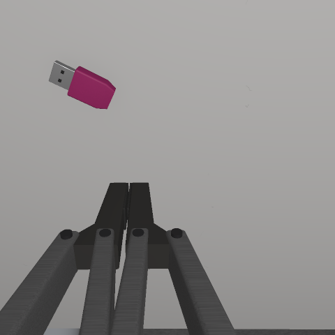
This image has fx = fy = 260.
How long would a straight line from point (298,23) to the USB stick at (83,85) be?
12.2 centimetres
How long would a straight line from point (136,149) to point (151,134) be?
1.6 centimetres
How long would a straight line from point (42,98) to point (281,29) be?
14.3 centimetres
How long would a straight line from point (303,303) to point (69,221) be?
28.0 centimetres
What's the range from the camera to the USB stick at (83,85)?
14.8 centimetres
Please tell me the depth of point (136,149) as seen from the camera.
18.5 centimetres
